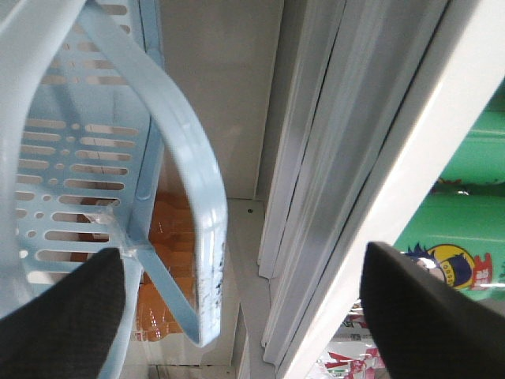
At what distance from the camera does the basket handle seen at x=183, y=133 appear (millimeters)? A rough figure will do. Spell it out. one hundred seventeen millimetres
Is the tool tip left of the basket handle seen at x=183, y=133? no
To aim at the basket handle seen at x=183, y=133, must I shift up or down in what my camera sees? up
